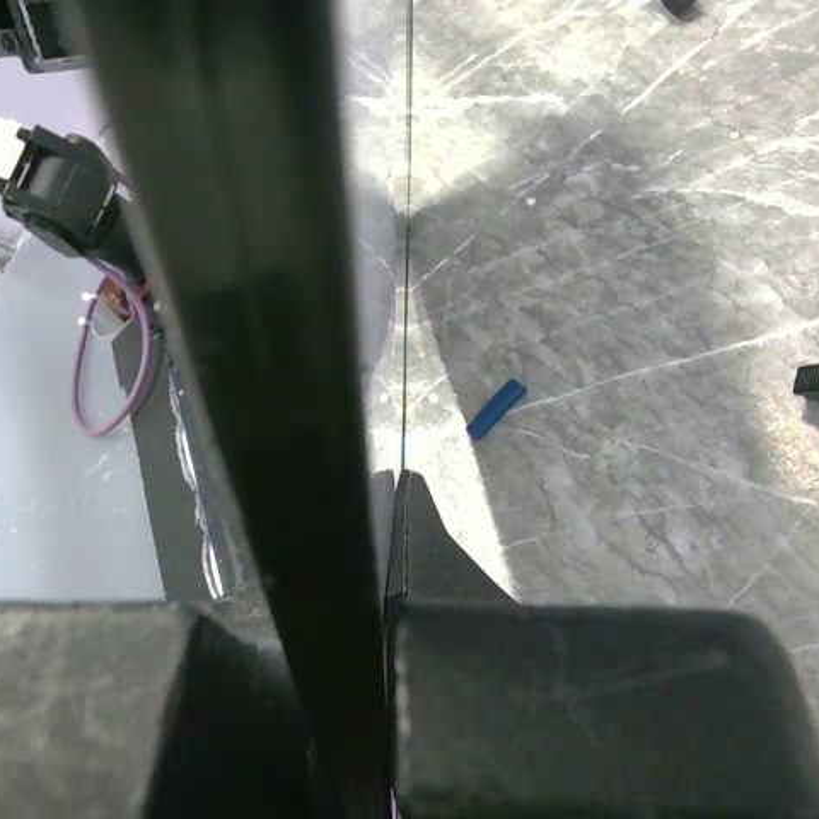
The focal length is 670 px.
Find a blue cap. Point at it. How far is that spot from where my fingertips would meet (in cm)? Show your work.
Where the fingertips would meet: pixel (388, 490), depth ≈ 14.9 cm
Blue cap: pixel (497, 408), depth ≈ 39.0 cm
Forward = object depth − fingertip depth = 39.0 − 14.9 = 24.1 cm
Right of the fingertips ≈ 5.5 cm
Down from the fingertips ≈ -1.7 cm
Distance = √(forward² + right² + down²) = √(24.1² + 5.5² + (-1.7)²) = 24.8 cm
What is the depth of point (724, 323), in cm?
33.8
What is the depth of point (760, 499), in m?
0.303
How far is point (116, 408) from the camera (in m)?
0.610
